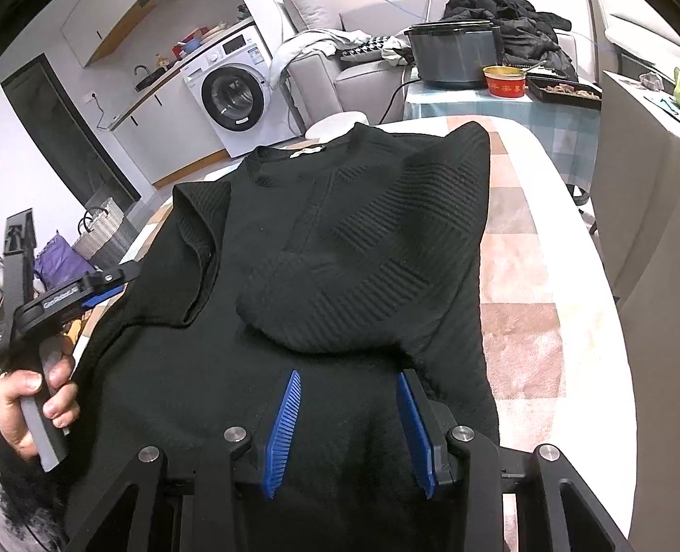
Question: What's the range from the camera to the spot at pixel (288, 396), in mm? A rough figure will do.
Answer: 98

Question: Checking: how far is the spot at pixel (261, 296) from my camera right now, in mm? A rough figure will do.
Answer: 246

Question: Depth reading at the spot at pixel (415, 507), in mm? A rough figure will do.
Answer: 117

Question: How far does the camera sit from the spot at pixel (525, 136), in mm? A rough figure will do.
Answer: 338

